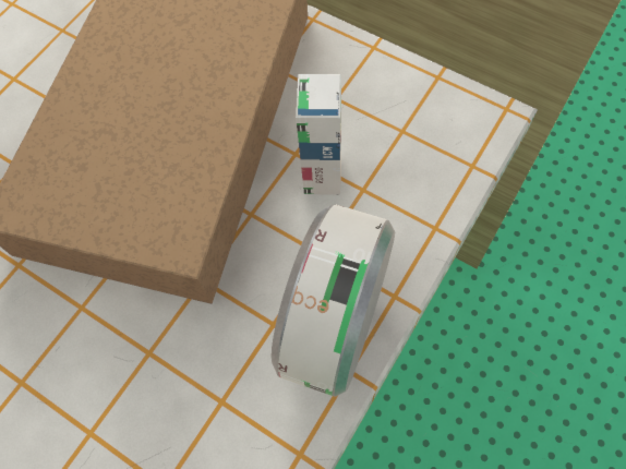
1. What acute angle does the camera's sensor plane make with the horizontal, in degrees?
24
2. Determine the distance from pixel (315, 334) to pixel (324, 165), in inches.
4.3
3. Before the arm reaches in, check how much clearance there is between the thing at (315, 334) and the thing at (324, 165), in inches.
1.3
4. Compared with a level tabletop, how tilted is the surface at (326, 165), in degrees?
90
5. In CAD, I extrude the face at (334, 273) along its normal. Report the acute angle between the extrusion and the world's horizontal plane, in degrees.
86
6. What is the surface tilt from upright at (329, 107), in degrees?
90
